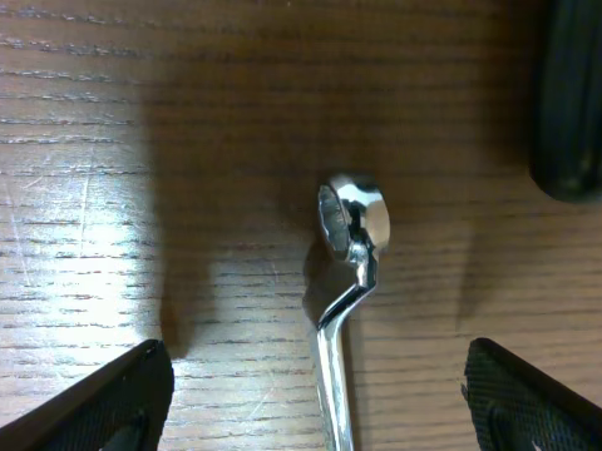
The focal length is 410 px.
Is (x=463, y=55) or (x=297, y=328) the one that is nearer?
(x=463, y=55)

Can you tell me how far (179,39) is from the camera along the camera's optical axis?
7.6cm

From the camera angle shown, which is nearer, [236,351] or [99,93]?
[99,93]

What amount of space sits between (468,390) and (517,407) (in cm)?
2.4

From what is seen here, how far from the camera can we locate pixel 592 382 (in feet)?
0.383

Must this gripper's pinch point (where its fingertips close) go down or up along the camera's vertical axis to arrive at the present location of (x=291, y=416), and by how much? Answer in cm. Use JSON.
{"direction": "down", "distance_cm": 1.9}

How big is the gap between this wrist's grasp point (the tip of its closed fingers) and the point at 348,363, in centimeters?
1.6

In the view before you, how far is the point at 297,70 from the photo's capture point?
0.079 meters

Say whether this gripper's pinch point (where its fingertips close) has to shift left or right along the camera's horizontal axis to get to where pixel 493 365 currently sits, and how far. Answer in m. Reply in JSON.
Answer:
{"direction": "right", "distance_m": 0.037}

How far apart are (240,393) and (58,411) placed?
0.054m

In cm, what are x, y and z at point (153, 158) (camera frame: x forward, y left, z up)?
(8.4, 3.0, 1.4)

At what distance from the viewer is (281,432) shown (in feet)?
0.378

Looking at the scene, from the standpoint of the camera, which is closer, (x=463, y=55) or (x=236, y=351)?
(x=463, y=55)

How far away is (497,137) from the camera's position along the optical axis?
0.087 m

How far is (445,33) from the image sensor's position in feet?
0.257

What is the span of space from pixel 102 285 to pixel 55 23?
0.178ft

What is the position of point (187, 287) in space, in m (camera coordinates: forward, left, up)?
(0.096, 0.026, -0.014)

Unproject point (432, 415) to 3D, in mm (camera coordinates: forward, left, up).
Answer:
(117, -38, -55)

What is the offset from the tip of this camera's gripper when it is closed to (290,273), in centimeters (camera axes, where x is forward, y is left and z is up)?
(0.1, 0.5, 2.3)

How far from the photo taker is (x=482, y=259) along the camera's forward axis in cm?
9.8

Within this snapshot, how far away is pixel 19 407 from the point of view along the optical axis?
0.346 feet

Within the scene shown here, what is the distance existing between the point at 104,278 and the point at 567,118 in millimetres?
100

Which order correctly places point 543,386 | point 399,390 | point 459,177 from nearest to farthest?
point 543,386 < point 459,177 < point 399,390

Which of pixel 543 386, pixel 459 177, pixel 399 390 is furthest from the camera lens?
pixel 399 390

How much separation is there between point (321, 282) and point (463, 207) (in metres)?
0.037

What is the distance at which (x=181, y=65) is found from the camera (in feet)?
0.255

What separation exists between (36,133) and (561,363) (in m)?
0.142
